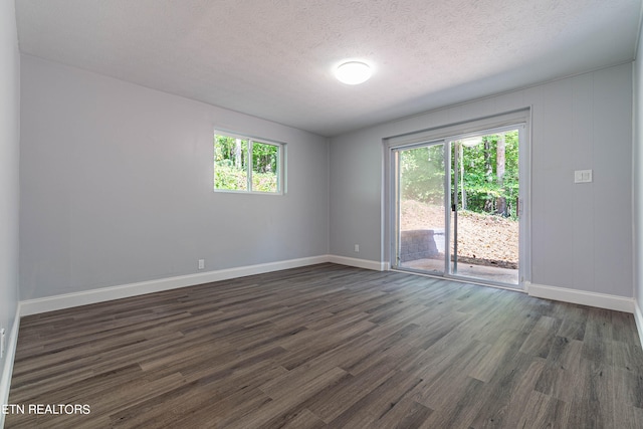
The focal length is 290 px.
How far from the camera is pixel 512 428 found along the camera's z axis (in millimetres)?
1348

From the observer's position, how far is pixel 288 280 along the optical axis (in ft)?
14.2

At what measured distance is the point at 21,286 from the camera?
2.84 metres

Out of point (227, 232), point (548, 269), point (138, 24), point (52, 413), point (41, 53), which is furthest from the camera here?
point (227, 232)

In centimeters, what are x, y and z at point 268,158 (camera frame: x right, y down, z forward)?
(-94, -100, 516)

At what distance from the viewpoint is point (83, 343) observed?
88.8 inches

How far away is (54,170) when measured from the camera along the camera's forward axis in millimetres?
3049

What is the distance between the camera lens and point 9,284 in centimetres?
199

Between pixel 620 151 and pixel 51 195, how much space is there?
5.92 meters

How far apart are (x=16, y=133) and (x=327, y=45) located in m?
2.83

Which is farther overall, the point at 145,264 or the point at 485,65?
the point at 145,264

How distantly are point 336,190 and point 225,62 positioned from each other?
338cm

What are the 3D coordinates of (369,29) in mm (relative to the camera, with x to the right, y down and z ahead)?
(411, -1591, 2502)

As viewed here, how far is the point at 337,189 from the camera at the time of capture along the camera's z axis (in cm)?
596

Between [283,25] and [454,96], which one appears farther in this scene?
[454,96]

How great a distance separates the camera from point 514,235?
386 cm

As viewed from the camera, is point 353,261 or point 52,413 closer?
point 52,413

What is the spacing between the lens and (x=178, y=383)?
1.71 metres

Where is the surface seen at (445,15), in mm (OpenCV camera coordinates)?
(990, -1588, 2320)

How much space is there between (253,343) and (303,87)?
9.81 ft

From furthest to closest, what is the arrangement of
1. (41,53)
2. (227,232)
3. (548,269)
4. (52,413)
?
(227,232), (548,269), (41,53), (52,413)

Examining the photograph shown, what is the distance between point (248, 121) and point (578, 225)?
15.2 ft

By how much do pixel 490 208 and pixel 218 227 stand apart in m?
3.93
